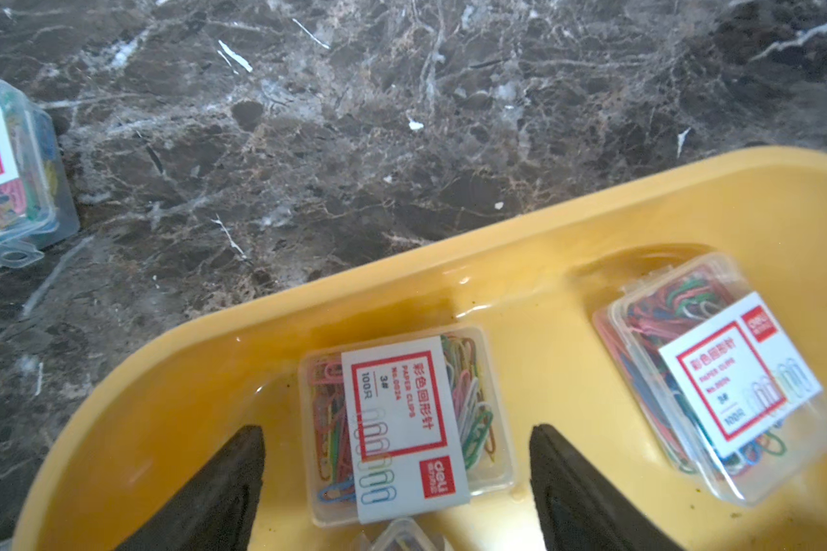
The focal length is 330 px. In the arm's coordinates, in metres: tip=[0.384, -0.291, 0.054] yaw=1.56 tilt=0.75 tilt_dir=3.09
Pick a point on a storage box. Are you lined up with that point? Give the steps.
Storage box: at (385, 283)
Where the gripper would land, going straight down: (393, 434)
Offset right in the picture ≈ -0.002 m
Offset up in the picture ≈ 0.039 m
Picture right, in the arm's axes = (cos(yaw), sin(yaw)) = (cos(1.56), sin(1.56)) = (0.011, 1.000)
Picture up, in the arm's axes = (-sin(yaw), cos(yaw)) = (-1.000, 0.011)
Move = offset right × picture right + offset up × picture up = -0.002 × (0.011, 1.000) + 0.039 × (-1.000, 0.011) = (-0.039, -0.002) m
Goal = tip + move = (0.384, -0.291) + (-0.039, -0.002) = (0.345, -0.293) m
Distance to move = √((-0.039)² + (-0.002)²) = 0.039 m
Lined up (within 0.02 m)? 0.039 ≥ 0.02, so no
